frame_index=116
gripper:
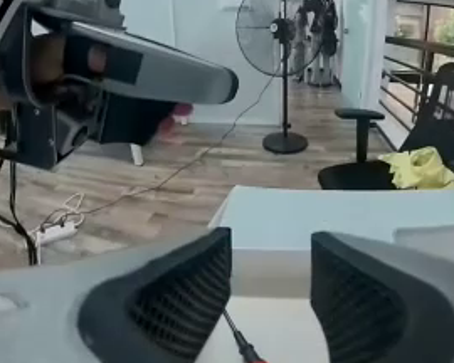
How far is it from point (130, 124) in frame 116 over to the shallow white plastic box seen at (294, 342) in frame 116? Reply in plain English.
Measured in 3D, the distance from point (130, 124) in frame 116 to the shallow white plastic box seen at (294, 342) in frame 116 is 25.6 cm.
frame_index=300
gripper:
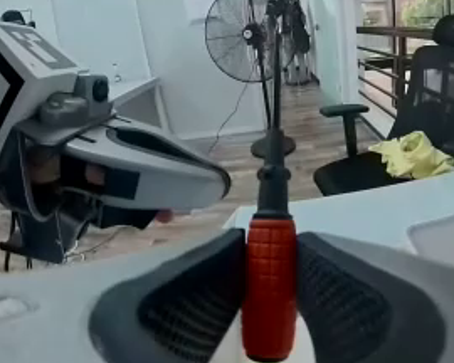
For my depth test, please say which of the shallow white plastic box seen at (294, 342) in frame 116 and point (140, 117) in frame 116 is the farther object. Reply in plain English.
Between the shallow white plastic box seen at (294, 342) in frame 116 and point (140, 117) in frame 116, the more distant from the lens is the shallow white plastic box seen at (294, 342) in frame 116.
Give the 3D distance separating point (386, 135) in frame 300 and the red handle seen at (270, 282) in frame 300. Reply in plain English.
Point (386, 135) in frame 300 and the red handle seen at (270, 282) in frame 300 sit about 228.7 cm from each other.
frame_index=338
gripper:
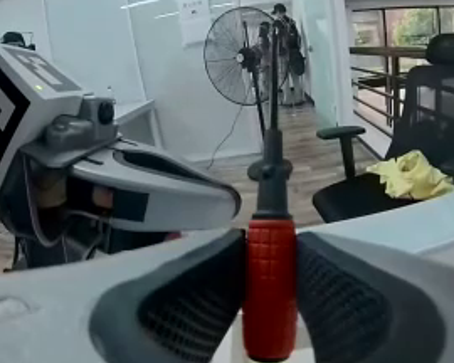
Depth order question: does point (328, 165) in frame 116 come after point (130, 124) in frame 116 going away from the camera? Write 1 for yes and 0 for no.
1
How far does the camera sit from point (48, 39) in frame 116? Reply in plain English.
The range from the camera to point (48, 39) in frame 116 is 12.8 cm.
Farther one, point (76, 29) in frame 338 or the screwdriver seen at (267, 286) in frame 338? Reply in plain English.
Of point (76, 29) in frame 338 and the screwdriver seen at (267, 286) in frame 338, the camera is farther from point (76, 29) in frame 338.
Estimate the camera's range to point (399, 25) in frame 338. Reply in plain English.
Point (399, 25) in frame 338 appears at a camera distance of 413.1 cm.
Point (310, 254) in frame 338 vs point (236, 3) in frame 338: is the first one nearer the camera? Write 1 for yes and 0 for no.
1
